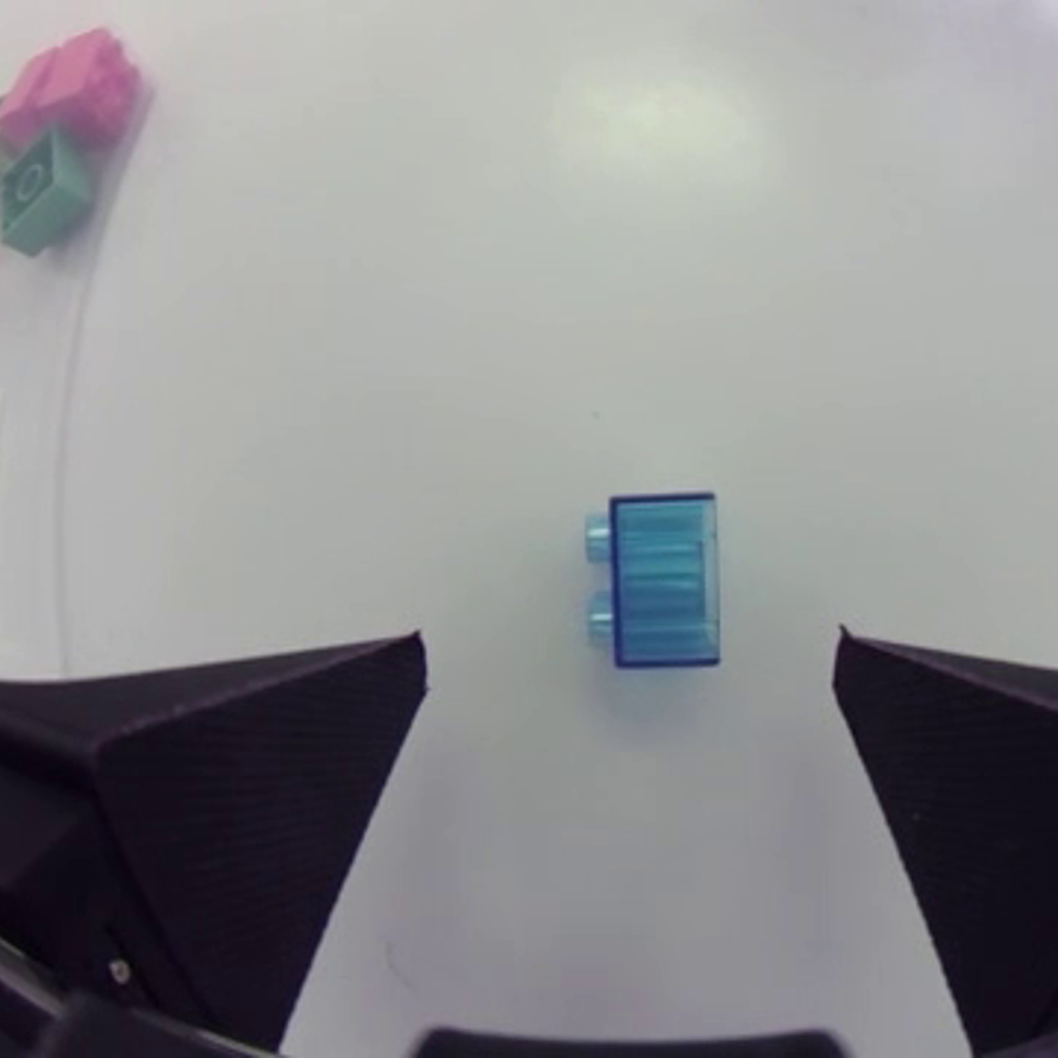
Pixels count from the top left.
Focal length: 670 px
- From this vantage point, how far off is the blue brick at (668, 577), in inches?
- 4.7 inches.
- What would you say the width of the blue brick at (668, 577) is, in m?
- 0.019 meters.
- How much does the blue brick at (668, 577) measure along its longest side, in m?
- 0.030 meters.
